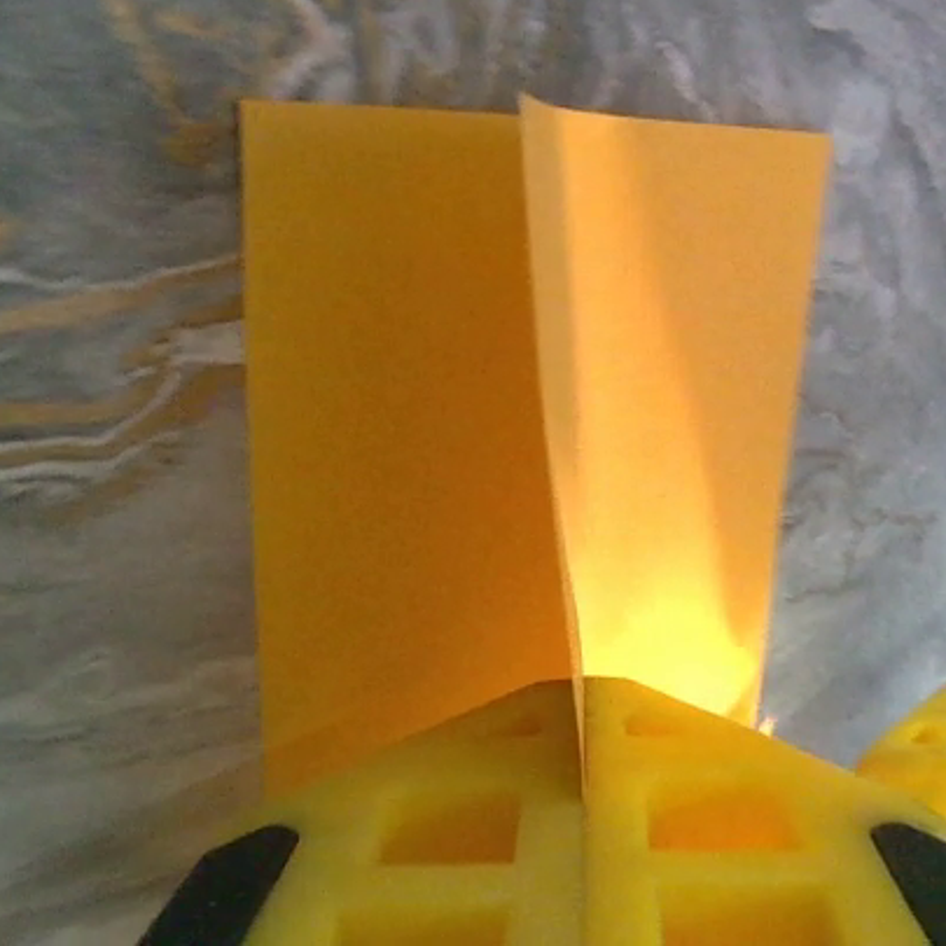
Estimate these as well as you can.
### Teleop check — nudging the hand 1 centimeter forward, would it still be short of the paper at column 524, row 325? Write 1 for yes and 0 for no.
1

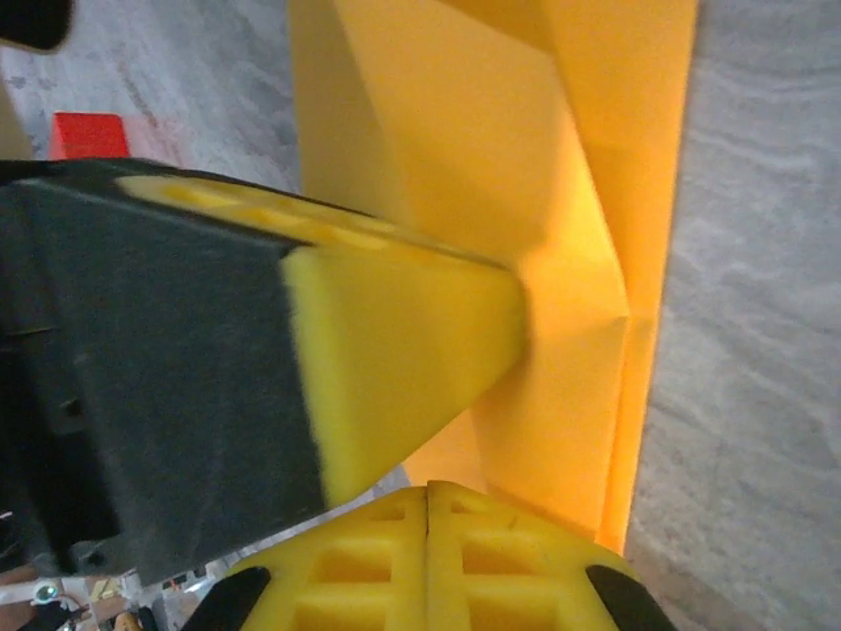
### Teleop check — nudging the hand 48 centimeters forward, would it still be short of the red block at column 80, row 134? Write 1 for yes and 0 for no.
0

